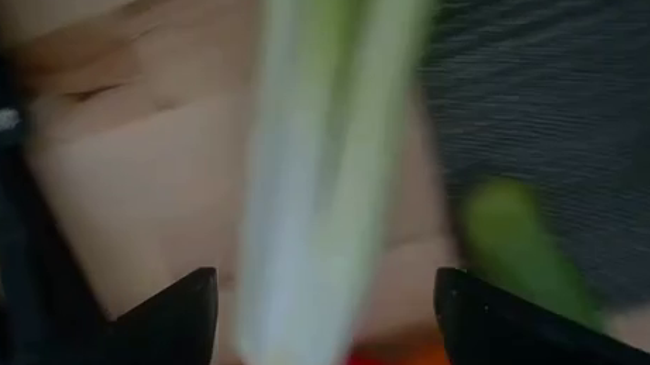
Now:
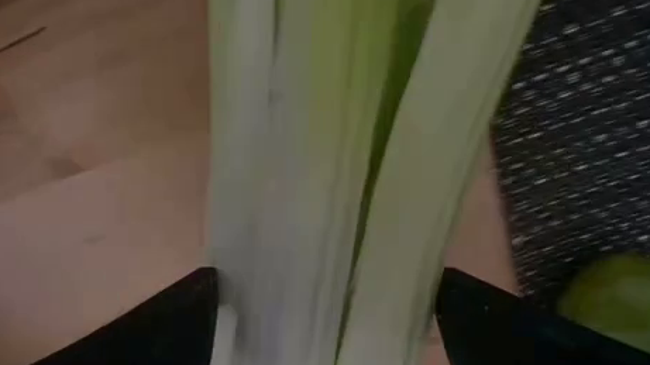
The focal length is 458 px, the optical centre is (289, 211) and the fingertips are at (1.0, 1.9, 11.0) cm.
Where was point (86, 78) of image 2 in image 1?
[188, 52]
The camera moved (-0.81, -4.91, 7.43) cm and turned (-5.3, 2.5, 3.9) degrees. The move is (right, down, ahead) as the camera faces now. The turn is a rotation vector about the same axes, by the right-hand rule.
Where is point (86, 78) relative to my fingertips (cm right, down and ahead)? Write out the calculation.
In image 1: (188, 52)
Lens distortion: small
With the camera's turn undone = (188, 52) rotated by (5.3, -2.5, -3.9) degrees = (150, 9)
Shift in y = 9 - 78 = -69 px
Pixels from centre = 9 - 211 = -202 px
Depth = (focal length * move down - pixels from centre * move ahead) / shift = (458 * (-4.91) - (-202) * 7.43) / (-69) = (-2248.78 - (-1500.86)) / (-69) = -747.92 / (-69) = 10.8 cm
Right of the camera = (x - centre x) * depth / focal length = (86 - 289) * 10.8 / 458 = -4.8 cm
Down from the camera = (y - centre y) * depth / focal length = (78 - 211) * 10.8 / 458 = -3.1 cm
From the fingertips = (right, down, depth) - fingertips = (-4.8, -3.1, 10.8) - (1.0, 1.9, 11.0) = (-5.8, -5.0, -0.2) cm
Between the fingers? no
